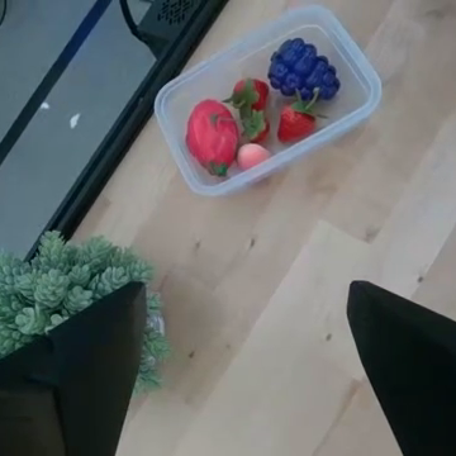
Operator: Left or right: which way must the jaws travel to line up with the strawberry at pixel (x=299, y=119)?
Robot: right
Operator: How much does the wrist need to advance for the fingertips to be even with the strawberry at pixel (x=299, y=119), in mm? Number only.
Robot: 262
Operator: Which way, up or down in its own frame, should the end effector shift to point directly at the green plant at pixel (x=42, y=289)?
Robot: down
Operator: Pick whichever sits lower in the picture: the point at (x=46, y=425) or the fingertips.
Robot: The point at (x=46, y=425)
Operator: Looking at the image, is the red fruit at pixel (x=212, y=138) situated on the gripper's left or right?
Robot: left
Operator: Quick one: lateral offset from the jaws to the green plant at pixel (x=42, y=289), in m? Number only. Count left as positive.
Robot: 0.119
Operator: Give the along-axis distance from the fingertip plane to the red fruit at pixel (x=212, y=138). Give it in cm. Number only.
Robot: 26.1
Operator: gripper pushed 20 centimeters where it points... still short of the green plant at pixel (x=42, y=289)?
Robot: No
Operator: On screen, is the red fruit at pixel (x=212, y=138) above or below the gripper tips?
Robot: Above
